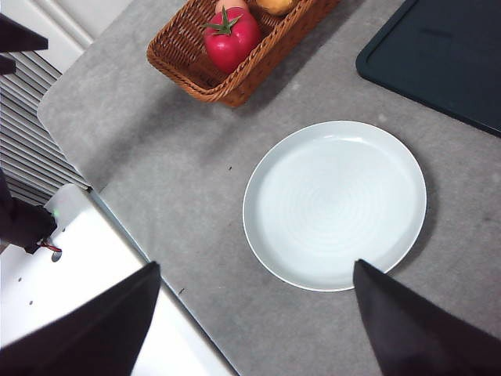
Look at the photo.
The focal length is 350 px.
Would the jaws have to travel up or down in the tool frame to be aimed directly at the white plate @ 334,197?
It's down in the gripper's frame.
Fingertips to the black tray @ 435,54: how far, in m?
0.378 m, roughly.
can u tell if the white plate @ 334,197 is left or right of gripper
That's right.
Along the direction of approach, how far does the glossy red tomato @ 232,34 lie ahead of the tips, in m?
Looks like 0.376 m.
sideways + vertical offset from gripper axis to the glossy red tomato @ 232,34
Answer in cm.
Go 3.1 cm left and 8.9 cm up.
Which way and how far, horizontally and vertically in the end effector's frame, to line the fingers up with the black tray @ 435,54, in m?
It's 0.198 m right and 0.067 m up in the gripper's frame.
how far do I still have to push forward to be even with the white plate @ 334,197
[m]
0.237 m in the pointing direction.
